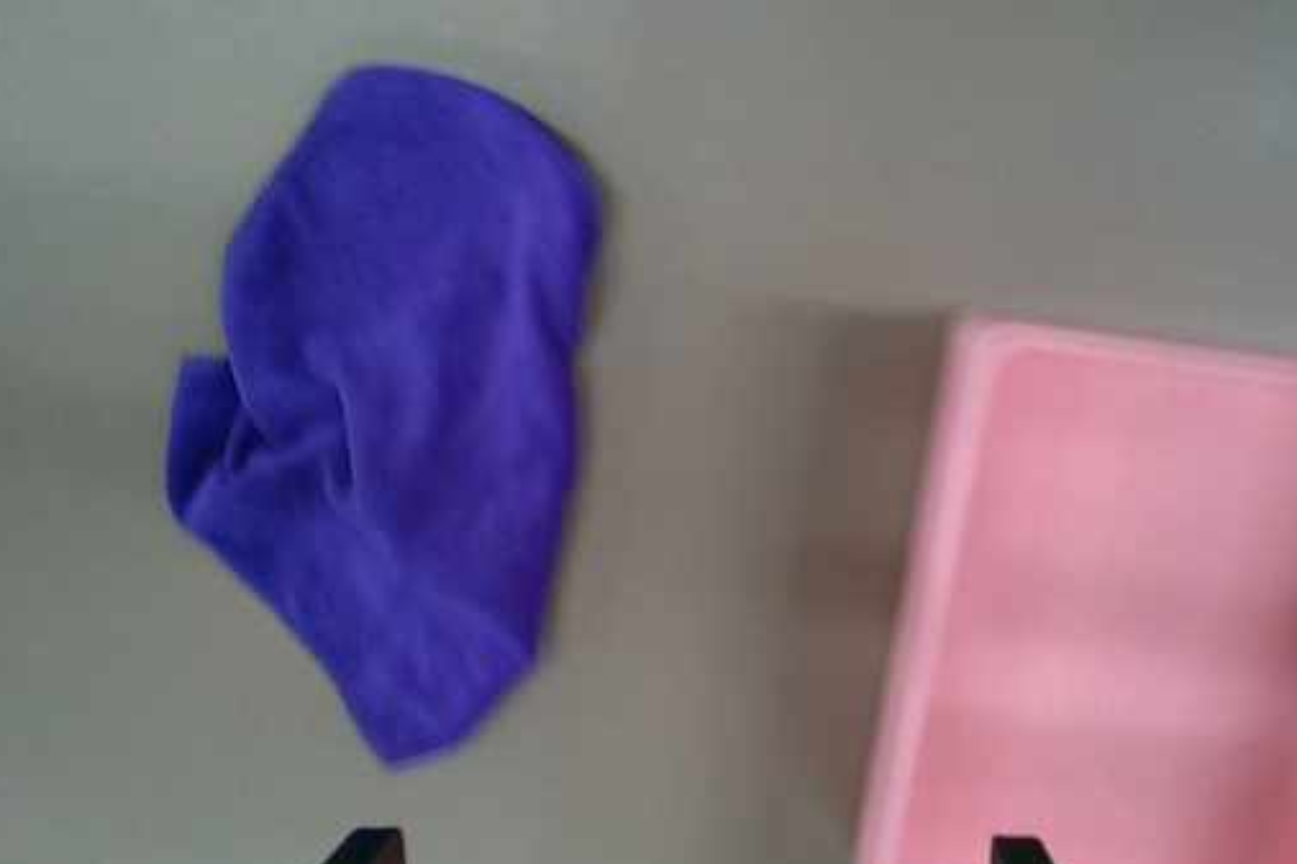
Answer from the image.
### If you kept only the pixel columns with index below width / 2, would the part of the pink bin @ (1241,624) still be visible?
no

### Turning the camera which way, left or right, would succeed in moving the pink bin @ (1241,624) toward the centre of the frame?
right

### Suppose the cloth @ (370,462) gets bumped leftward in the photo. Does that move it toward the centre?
no

